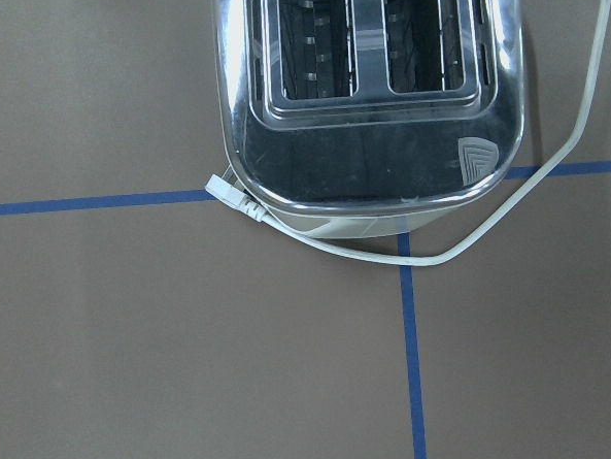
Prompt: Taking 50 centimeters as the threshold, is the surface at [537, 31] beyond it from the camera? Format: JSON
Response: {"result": false}

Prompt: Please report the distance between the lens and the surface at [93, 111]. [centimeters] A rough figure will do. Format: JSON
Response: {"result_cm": 42}

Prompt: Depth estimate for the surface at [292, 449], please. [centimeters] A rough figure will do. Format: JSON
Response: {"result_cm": 39}

